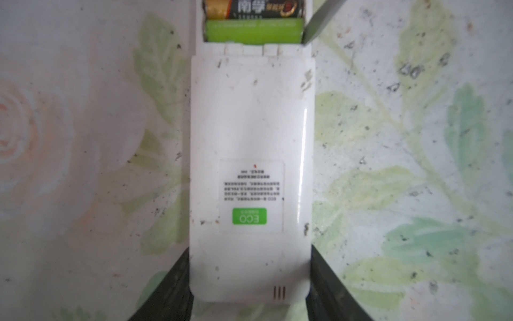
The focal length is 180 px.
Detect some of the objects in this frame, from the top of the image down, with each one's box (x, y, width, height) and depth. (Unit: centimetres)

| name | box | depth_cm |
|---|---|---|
| black and orange battery | [203, 0, 101, 45] | 7.9 |
| green battery | [205, 18, 99, 27] | 7.9 |

